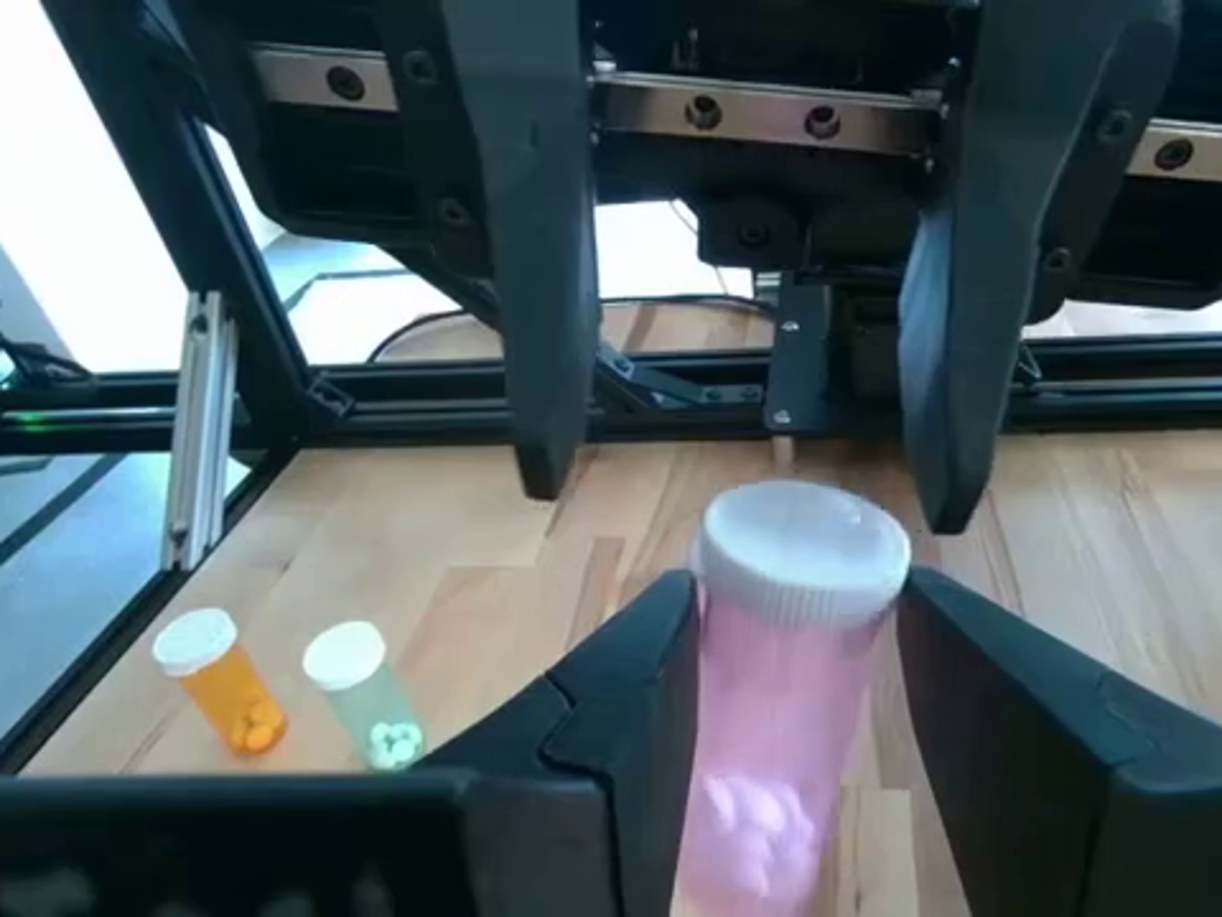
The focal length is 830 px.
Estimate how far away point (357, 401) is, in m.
0.54
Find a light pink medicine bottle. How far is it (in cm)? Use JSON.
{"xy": [800, 546], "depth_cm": 10.2}
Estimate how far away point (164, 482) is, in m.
0.51
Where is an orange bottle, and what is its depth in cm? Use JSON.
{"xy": [199, 653], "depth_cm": 30.3}
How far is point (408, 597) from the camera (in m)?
0.41
